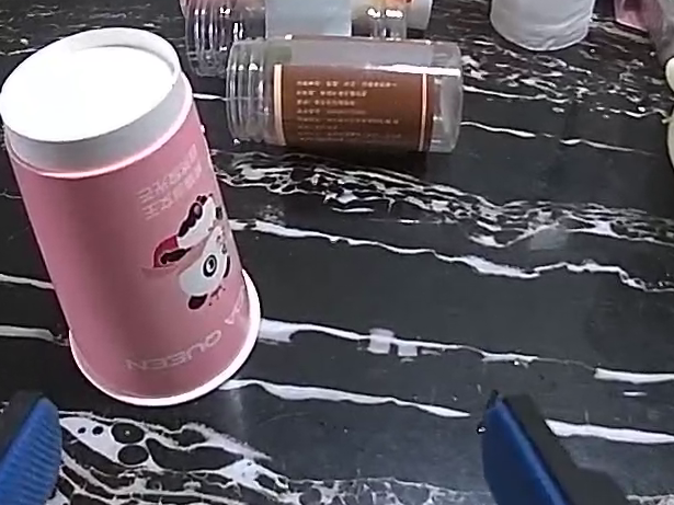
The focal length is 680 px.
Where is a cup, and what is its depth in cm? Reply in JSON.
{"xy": [106, 147], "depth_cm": 19.2}
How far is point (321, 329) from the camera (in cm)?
30.2
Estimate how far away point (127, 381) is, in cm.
27.3
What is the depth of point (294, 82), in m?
0.338
